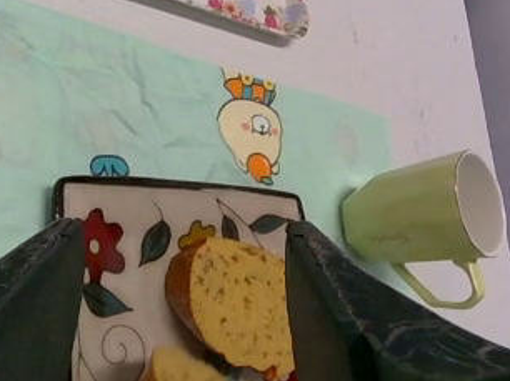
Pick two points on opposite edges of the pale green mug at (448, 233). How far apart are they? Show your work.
Actual size ~ 11.3 cm
Edge pixels: (365, 257), (504, 218)
Size in the image = sqrt((504 - 365)**2 + (257 - 218)**2) = 144 px
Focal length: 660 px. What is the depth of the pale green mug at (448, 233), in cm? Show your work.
Depth = focal length * actual size / size in the image = 660 * 11.3 / 144 = 51.8 cm
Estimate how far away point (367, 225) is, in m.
0.529
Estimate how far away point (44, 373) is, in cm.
11.1
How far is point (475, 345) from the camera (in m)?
0.076
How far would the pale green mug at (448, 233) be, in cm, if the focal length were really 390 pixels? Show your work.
Depth = focal length * actual size / size in the image = 390 * 11.3 / 144 = 30.6 cm
